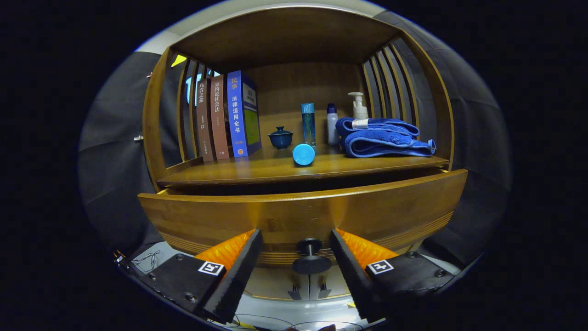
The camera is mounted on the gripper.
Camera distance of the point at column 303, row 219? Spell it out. One hundred thirty-five millimetres
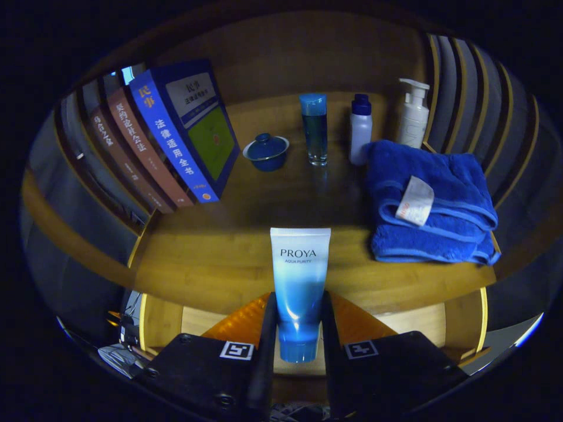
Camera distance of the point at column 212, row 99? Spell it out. Two hundred fifty-nine millimetres
